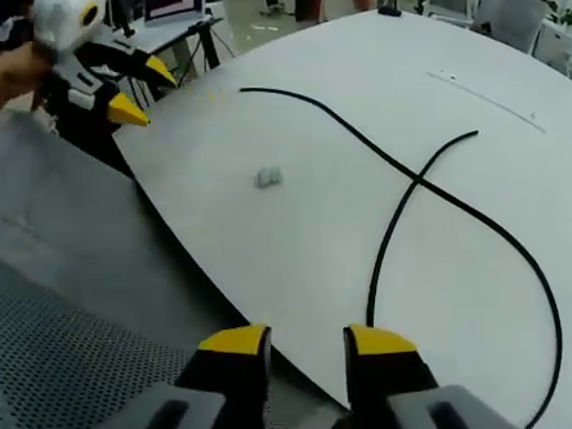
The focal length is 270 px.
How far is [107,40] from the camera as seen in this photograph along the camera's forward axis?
0.209 metres

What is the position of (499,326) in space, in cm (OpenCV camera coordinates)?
(20.4, 11.3, 18.8)

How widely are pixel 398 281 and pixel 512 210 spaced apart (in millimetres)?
190

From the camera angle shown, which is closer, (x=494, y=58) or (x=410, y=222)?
(x=410, y=222)

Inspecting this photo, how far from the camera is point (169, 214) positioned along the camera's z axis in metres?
0.340

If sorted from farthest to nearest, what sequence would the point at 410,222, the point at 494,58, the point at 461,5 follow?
the point at 461,5 → the point at 494,58 → the point at 410,222

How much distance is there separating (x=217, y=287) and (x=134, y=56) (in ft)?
0.906

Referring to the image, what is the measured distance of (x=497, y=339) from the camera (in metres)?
0.181

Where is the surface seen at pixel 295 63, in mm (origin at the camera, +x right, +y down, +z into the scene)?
(16, -346, 557)

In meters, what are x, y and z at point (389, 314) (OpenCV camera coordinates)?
(0.093, 0.093, 0.224)

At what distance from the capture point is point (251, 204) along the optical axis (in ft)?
1.075

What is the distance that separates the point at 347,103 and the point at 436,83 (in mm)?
216

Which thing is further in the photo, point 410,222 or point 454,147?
point 454,147

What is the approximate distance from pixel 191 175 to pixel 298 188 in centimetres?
16.2

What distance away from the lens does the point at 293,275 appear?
0.265 metres

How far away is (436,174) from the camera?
1.017ft

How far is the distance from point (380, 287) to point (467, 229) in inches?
4.94

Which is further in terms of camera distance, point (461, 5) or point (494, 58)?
point (461, 5)

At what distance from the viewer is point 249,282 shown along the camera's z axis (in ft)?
0.880

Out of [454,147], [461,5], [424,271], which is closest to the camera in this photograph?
[424,271]

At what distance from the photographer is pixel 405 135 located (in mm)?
360

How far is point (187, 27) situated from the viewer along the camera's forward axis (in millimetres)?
459

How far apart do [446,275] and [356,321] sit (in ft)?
0.340
